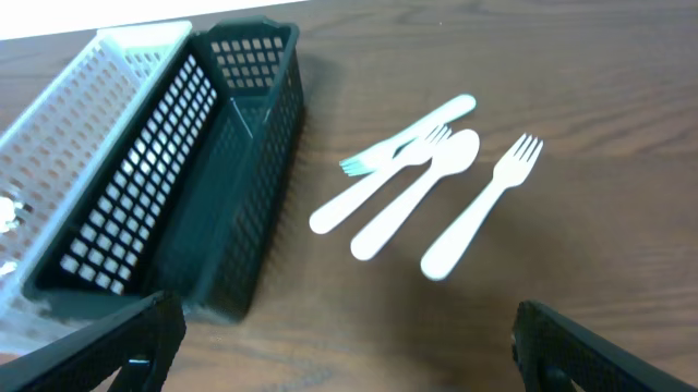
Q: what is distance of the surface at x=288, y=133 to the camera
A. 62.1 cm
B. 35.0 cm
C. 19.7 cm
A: B
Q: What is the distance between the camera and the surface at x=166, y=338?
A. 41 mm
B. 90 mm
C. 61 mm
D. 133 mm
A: B
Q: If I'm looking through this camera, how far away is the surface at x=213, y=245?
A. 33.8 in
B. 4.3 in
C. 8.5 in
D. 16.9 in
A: C
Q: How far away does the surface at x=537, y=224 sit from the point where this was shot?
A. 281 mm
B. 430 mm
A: A
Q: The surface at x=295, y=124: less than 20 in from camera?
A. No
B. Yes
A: B
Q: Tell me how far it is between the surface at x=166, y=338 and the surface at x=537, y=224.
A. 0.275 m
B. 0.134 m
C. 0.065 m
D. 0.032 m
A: A
